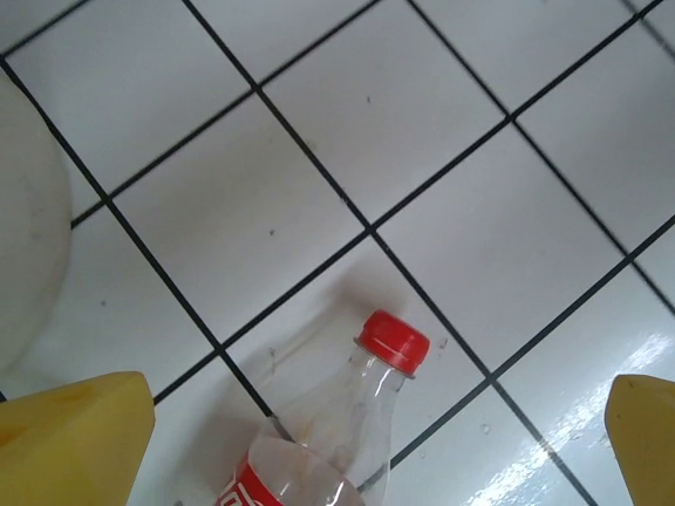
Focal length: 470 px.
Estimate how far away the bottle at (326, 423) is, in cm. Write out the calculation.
Actual size ≈ 5.8 cm
Edges: (292, 402), (388, 462)
Size in the image = sqrt((388 - 292)^2 + (462 - 402)^2) = 113 px
Depth = focal length * actual size / size in the image = 470 * 5.8 / 113 = 24.1 cm
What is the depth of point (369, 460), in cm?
23.4
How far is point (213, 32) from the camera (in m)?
0.257
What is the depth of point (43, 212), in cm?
21.8
